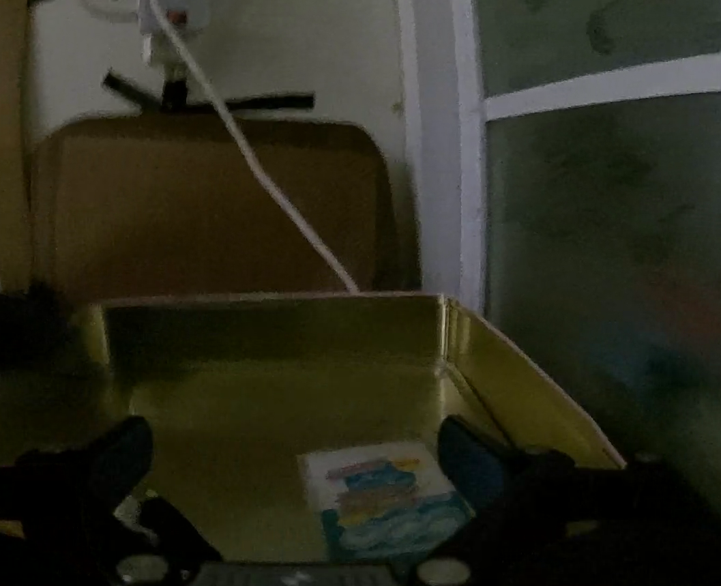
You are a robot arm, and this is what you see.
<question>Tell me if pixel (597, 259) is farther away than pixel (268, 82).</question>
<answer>No.</answer>
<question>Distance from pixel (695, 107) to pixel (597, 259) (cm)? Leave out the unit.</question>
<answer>14.0</answer>
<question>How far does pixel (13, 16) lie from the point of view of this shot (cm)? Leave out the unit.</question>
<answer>37.6</answer>
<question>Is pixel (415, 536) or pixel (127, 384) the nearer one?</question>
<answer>pixel (415, 536)</answer>
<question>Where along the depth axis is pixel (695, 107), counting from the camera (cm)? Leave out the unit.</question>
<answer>23.5</answer>
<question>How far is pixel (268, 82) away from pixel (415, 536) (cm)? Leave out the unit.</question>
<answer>45.3</answer>
